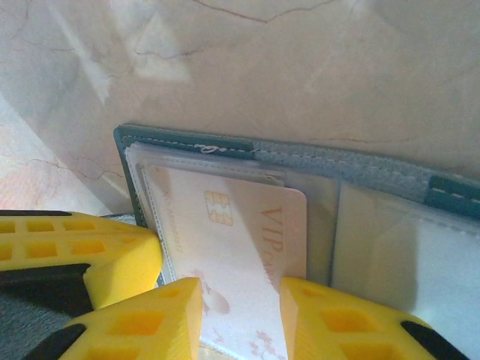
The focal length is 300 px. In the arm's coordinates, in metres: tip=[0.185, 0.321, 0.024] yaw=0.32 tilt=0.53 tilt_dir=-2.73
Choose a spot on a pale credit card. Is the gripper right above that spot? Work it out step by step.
Pale credit card: pixel (240, 225)
Spot straight below the gripper: (253, 275)
Error right in the picture ≈ -0.004 m
Error up in the picture ≈ 0.018 m
Picture right, in the arm's axes = (cos(yaw), sin(yaw)) = (cos(0.32), sin(0.32)) = (0.949, 0.315)
Picture up, in the arm's axes = (-sin(yaw), cos(yaw)) = (-0.315, 0.949)
Move = error right × picture right + error up × picture up = -0.004 × (0.949, 0.315) + 0.018 × (-0.315, 0.949) = (-0.009, 0.016) m
New position = tip + move = (0.185, 0.321) + (-0.009, 0.016) = (0.176, 0.337) m
Length of the move = √((-0.009)² + 0.016²) = 0.018 m
Lined up (within 0.02 m)? 0.018 < 0.02, so yes
